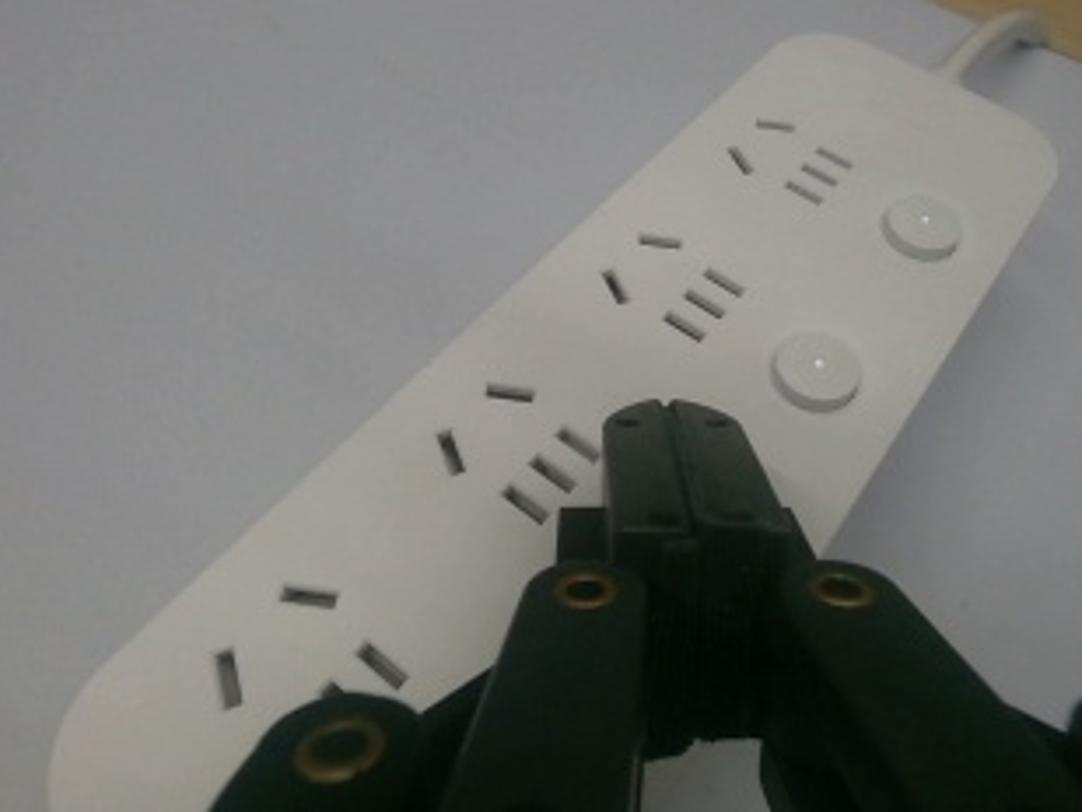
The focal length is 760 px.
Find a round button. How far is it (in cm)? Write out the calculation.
Location: (814, 362)
Edges: (775, 372), (859, 372)
Apparent span = 859 - 775 = 84 px
Real span ≈ 1.4 cm
Distance = focal length × real span / apparent span = 760 × 1.4 / 84 = 12.7 cm
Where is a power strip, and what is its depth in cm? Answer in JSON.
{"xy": [765, 288], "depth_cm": 13.6}
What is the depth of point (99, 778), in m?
0.091
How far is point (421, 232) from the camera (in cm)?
18.1
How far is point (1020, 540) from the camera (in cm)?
14.8
